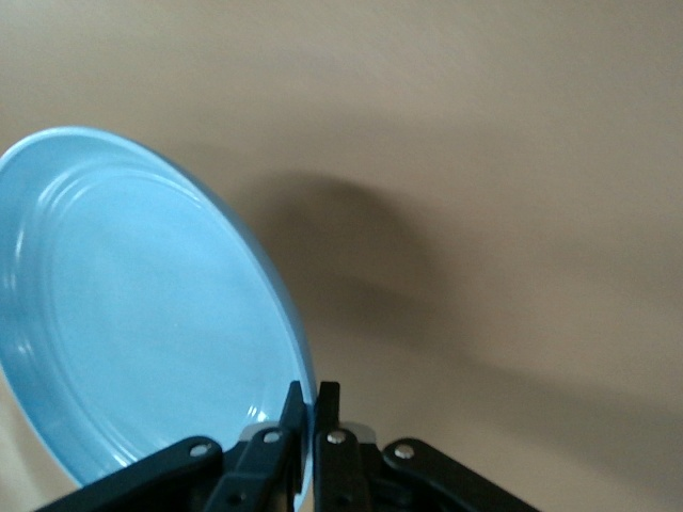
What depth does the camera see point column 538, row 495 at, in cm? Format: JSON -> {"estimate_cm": 21.4}
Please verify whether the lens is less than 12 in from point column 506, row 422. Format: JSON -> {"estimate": true}
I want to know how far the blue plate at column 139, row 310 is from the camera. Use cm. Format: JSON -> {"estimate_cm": 18.9}
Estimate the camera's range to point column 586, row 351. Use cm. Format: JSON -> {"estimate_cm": 18.2}
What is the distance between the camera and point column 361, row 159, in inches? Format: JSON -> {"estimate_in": 8.2}
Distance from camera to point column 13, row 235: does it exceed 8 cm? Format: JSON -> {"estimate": true}
